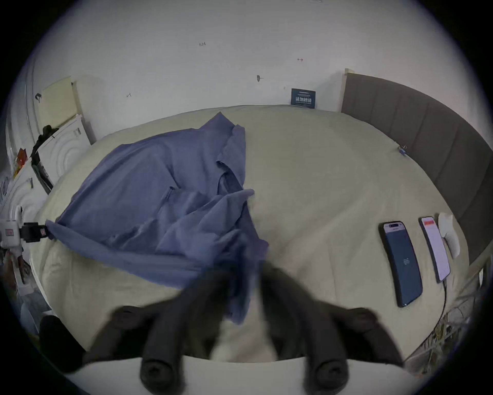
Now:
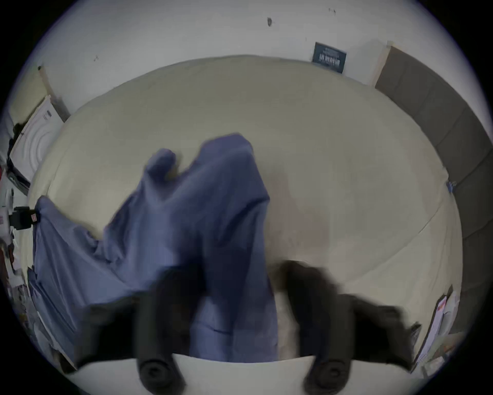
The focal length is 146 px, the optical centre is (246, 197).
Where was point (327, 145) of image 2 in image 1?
[284, 139]
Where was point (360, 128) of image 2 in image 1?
[308, 132]
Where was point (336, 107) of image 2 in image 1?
[295, 126]
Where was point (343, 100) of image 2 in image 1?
[302, 122]
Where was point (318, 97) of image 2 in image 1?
[285, 123]
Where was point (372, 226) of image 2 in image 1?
[309, 160]
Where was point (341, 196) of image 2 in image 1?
[290, 152]
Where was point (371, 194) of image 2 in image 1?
[308, 151]
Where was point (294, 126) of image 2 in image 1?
[269, 135]
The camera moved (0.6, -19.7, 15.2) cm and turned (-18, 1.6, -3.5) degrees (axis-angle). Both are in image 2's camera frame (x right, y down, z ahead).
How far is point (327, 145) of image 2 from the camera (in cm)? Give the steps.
Match in image 1: (284, 139)
Lens distortion: too large to triangulate
Depth by eye: about 16.0 cm
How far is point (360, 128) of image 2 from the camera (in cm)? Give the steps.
Match in image 1: (308, 132)
Lens distortion: too large to triangulate
Depth by eye: about 18.4 cm
